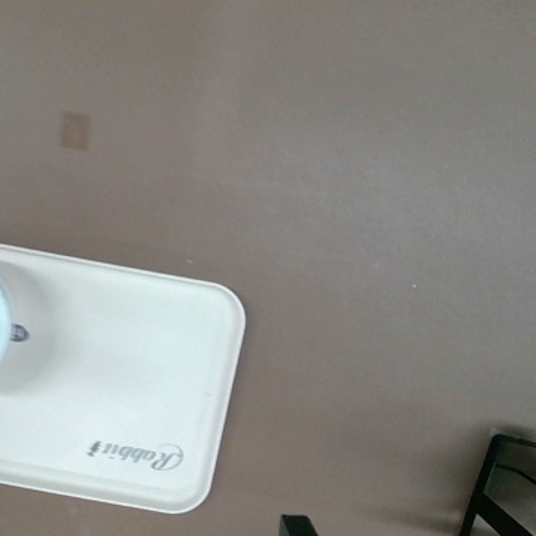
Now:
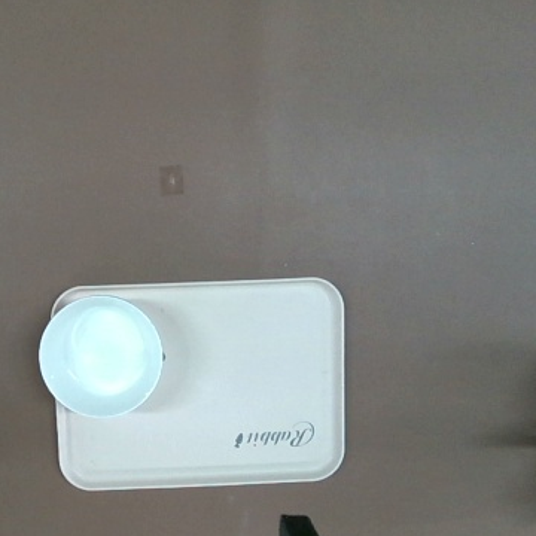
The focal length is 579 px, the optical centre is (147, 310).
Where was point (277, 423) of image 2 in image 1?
[142, 440]
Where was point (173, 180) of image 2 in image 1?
[77, 132]
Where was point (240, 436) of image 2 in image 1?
[96, 445]
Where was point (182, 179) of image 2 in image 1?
[87, 131]
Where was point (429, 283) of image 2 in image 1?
[353, 320]
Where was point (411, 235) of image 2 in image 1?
[345, 260]
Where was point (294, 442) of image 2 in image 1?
[156, 465]
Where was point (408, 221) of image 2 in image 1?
[346, 242]
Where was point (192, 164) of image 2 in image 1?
[103, 116]
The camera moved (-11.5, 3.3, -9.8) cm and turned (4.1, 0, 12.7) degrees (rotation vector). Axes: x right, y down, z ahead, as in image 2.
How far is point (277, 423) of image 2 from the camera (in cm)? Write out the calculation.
Same point in image 1: (142, 440)
Lens distortion: small
Without the rotation = (142, 440) rotated by (-4.1, 0, -12.7) degrees = (176, 482)
Parallax in x = 176 - 277 = -101 px
Pixels from centre = 176 - 147 = 29 px
Depth = (focal length × move right - pixels from centre × move ahead) / parallax = (579 × (-11.5) - 29 × (-9.8)) / (-101) = (-6658.5 - (-284.2)) / (-101) = -6374.3 / (-101) = 63.1 cm
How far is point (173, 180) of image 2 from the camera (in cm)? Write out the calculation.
Same point in image 1: (77, 132)
Lens distortion: small
Without the rotation = (77, 132) rotated by (-4.1, 0, -12.7) degrees = (46, 195)
Parallax in x = 46 - 173 = -127 px
Pixels from centre = 46 - 147 = -101 px
Depth = (focal length × move right - pixels from centre × move ahead) / parallax = (579 × (-11.5) - (-101) × (-9.8)) / (-127) = (-6658.5 - 989.8) / (-127) = -7648.3 / (-127) = 60.2 cm
